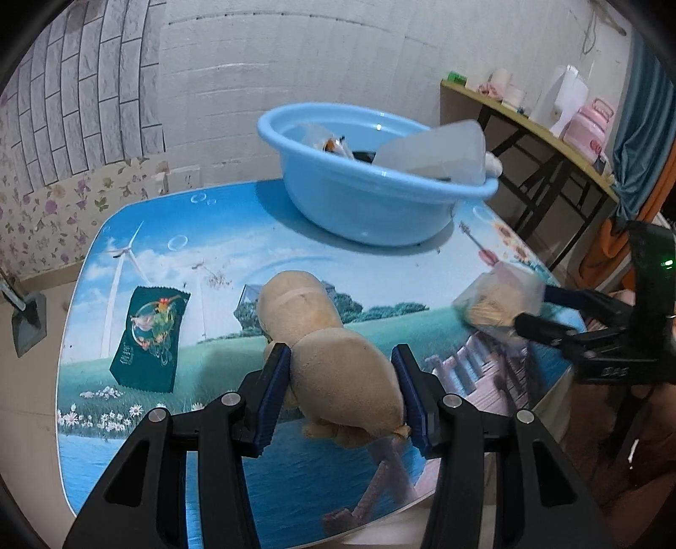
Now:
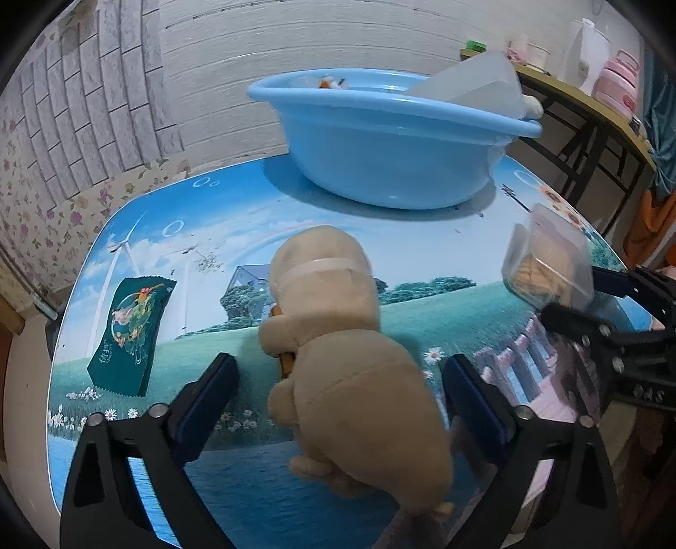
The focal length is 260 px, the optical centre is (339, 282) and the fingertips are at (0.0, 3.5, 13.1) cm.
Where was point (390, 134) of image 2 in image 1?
[368, 192]
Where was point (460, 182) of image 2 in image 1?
[423, 228]
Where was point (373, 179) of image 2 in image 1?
[354, 222]
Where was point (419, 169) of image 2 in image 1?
[391, 219]
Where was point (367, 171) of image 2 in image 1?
[350, 216]
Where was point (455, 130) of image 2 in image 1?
[423, 196]
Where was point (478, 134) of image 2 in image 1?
[443, 197]
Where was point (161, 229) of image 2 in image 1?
[165, 242]
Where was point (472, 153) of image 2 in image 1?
[436, 209]
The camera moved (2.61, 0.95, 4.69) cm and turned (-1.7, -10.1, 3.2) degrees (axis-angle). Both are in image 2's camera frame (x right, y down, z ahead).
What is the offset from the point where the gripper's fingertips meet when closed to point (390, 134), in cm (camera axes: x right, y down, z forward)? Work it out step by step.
Match in image 1: (368, 192)
Lens distortion: too large to triangulate
Depth by eye ≈ 12.4 cm
Right of the camera ≈ 2.8 cm
Down from the camera ≈ -8.1 cm
From the fingertips = (right, down, depth) − fingertips = (2.8, -8.1, 12.4) − (0.0, 3.5, 13.1) = (2.8, -11.6, -0.7) cm
Between the fingers? no
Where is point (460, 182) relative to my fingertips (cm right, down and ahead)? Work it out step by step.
Match in image 1: (423, 228)
Lens distortion: too large to triangulate
Depth by eye ≈ 15.9 cm
Right of the camera ≈ 8.5 cm
Down from the camera ≈ -7.1 cm
From the fingertips = (right, down, depth) − fingertips = (8.5, -7.1, 15.9) − (0.0, 3.5, 13.1) = (8.5, -10.6, 2.8) cm
Between the fingers? no
